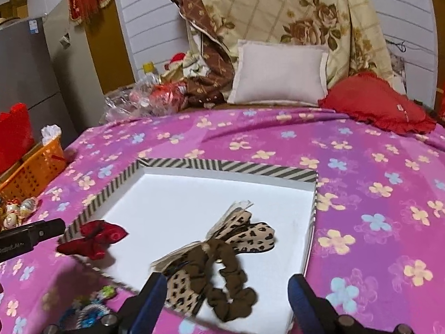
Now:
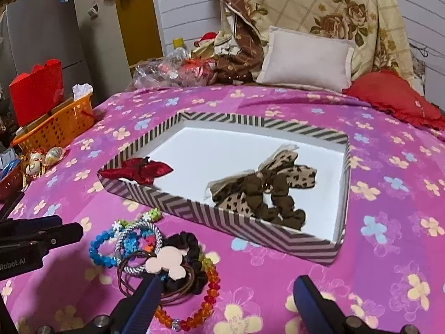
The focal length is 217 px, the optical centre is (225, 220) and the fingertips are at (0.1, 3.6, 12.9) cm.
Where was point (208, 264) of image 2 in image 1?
out of view
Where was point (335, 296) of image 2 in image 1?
out of view
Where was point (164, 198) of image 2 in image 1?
[111, 281]
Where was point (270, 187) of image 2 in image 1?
[218, 260]
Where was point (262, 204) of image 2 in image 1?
[207, 286]
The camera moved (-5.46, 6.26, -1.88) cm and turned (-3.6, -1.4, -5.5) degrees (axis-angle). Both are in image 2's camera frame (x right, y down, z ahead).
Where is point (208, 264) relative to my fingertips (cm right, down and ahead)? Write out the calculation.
In image 1: out of view, so can't triangulate
Depth ≈ 19.2 cm
Right of the camera = (x − centre x) × depth / focal length = (208 − 225) × 19.2 / 217 = -1.5 cm
Down from the camera = (y − centre y) × depth / focal length = (264 − 220) × 19.2 / 217 = 3.9 cm
Offset = (right, down, depth) − fingertips = (-1.5, 3.9, 19.2) − (0.1, 3.6, 12.9) = (-1.6, 0.3, 6.3) cm
If I closed now, would that point be between the fingertips? no
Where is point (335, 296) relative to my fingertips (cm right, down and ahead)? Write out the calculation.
In image 1: out of view, so can't triangulate
Depth ≈ 16.0 cm
Right of the camera ≈ 9.5 cm
Down from the camera ≈ 6.6 cm
Offset = (right, down, depth) − fingertips = (9.5, 6.6, 16.0) − (0.1, 3.6, 12.9) = (9.4, 3.0, 3.1) cm
If I closed now, would that point be between the fingertips? no
